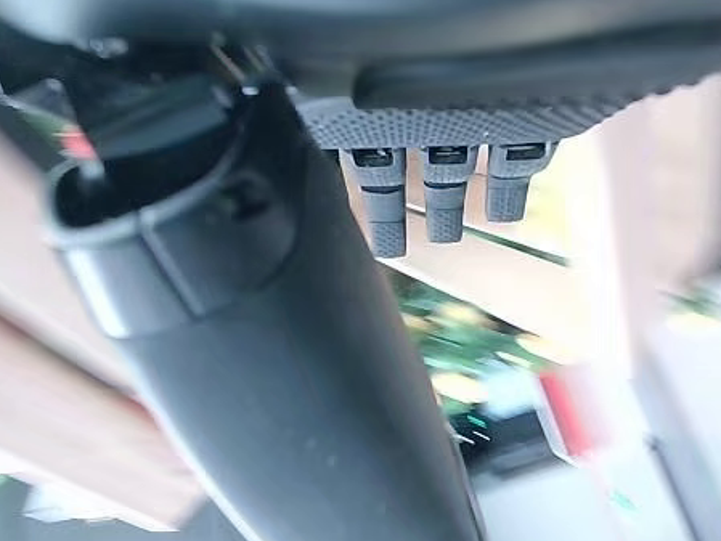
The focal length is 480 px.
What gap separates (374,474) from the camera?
0.234 feet

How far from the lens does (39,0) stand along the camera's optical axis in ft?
0.154

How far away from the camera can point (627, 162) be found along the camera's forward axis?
0.631 ft

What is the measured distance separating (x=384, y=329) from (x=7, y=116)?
24.2 cm

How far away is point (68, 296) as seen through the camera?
27.0 cm

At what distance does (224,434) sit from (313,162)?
0.037 metres

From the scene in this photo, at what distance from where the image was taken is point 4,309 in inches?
10.13

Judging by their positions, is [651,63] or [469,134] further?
[469,134]

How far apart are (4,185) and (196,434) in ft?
0.775

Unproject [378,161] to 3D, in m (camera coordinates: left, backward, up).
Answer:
(-0.005, -0.124, 0.028)

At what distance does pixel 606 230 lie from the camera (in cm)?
20.5

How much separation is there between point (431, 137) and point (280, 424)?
0.188 feet

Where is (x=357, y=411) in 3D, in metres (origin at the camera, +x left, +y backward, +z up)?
(0.000, -0.067, -0.020)

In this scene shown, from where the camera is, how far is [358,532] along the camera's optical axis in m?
0.075

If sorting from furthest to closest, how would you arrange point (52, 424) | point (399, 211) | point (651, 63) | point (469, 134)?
1. point (52, 424)
2. point (399, 211)
3. point (469, 134)
4. point (651, 63)

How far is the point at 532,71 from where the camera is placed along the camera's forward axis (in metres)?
0.053

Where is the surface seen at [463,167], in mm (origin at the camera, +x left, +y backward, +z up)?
(-28, -130, 28)

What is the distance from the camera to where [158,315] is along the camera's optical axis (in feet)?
0.184

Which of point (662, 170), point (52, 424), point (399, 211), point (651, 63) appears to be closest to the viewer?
point (651, 63)

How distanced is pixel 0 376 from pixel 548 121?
0.303 m

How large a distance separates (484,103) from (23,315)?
283 millimetres

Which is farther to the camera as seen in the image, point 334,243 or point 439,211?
point 439,211

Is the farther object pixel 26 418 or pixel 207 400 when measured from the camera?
pixel 26 418
